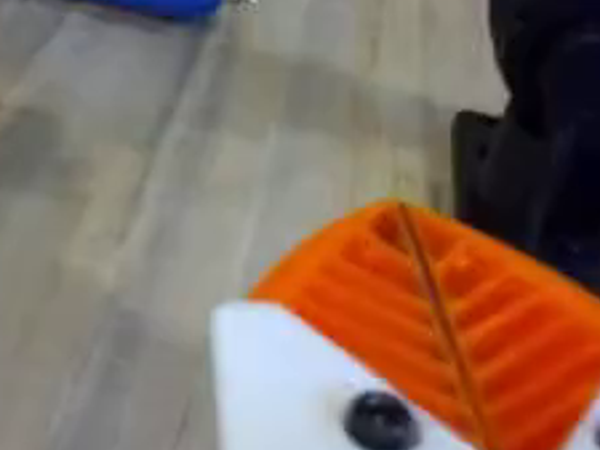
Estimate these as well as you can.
How far from the camera would you say the spot at 174,11 is? No need to be exact. Spell it out. sixty-one centimetres
Camera-to-spot at 97,163 range? No need to be exact. Spell it out. forty-eight centimetres
Which one's nearer, the spot at 38,227 or the spot at 278,294? the spot at 278,294
farther from camera: the spot at 593,30 than the spot at 54,107? True or false? false
